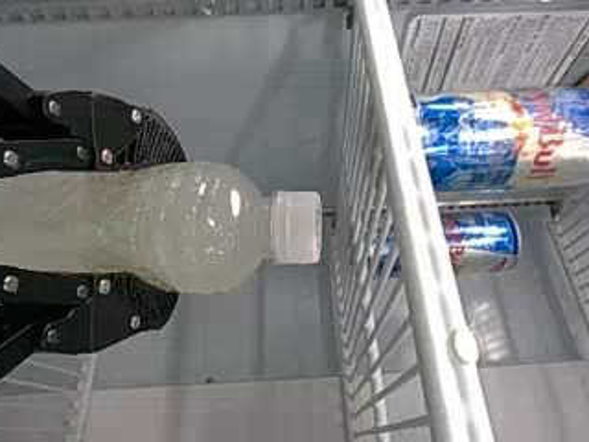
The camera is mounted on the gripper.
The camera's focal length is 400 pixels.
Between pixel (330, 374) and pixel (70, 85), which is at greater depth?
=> Probably pixel (330, 374).
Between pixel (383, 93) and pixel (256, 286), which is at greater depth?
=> Probably pixel (256, 286).
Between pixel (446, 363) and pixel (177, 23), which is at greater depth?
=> Probably pixel (177, 23).
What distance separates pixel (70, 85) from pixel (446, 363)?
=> Estimated: 33.5 cm.
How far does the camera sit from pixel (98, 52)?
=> 29.2 cm, roughly.
